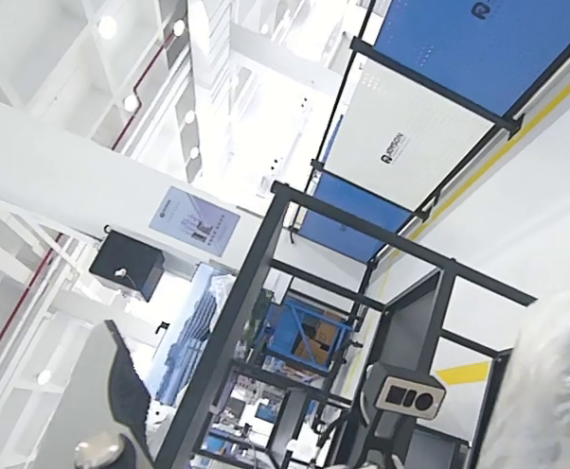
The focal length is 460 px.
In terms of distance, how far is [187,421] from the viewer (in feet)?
2.090

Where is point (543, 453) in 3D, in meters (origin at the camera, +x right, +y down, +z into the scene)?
(0.045, 0.040, 0.072)

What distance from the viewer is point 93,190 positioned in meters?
3.690

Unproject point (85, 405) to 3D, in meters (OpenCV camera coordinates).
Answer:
(-0.039, 0.035, 0.097)

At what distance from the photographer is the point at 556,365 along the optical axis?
79mm

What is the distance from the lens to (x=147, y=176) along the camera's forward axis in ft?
12.291

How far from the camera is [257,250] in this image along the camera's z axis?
0.748 m

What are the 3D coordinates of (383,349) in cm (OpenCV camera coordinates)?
(22.1, 27.0, 101.6)

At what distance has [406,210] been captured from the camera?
140.48 inches

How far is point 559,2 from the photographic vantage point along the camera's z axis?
6.324 ft

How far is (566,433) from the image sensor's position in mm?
68

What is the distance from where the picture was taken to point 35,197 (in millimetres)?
3662
